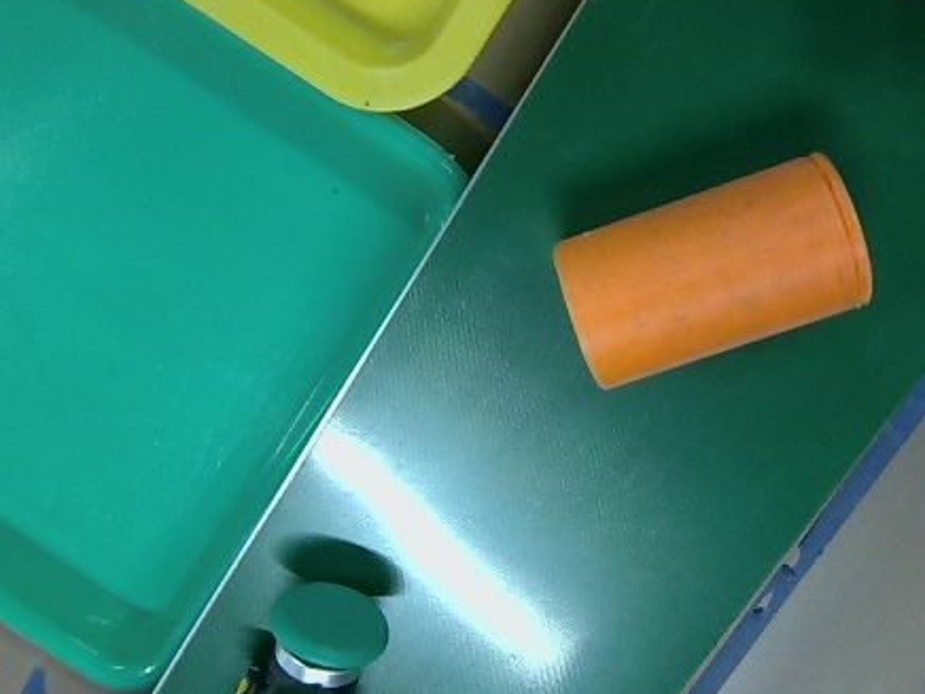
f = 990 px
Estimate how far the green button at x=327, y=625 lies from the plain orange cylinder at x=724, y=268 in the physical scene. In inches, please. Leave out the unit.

6.8

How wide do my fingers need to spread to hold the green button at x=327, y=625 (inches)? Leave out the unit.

1.4

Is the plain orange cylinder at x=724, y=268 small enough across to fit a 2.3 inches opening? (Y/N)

Y

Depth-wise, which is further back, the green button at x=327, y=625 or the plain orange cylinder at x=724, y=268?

green button

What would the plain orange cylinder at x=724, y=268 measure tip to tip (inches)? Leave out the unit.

3.1

